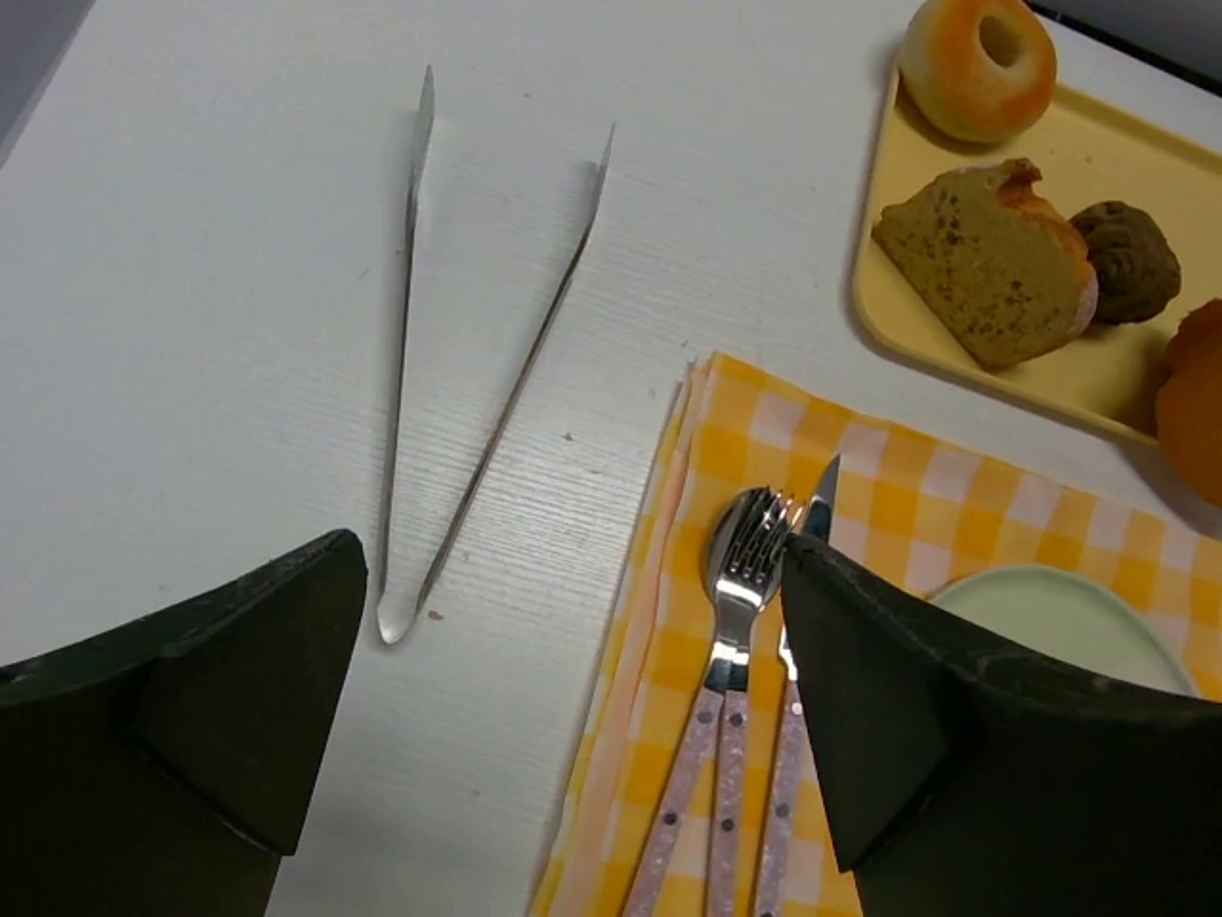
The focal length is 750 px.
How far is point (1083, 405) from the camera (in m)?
0.44
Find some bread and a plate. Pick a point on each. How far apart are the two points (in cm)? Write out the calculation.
Bread: at (978, 58), depth ≈ 41.9 cm
Plate: at (1051, 610), depth ≈ 39.6 cm
Offset across the image ≈ 30.8 cm
Depth offset = 41.9 - 39.6 = 2.3 cm
Straight-line distance = sqrt(offset across the image^2 + depth offset^2) = sqrt(30.8^2 + 2.3^2) = 30.9 cm
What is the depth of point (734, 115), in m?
0.43
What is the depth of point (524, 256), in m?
0.38
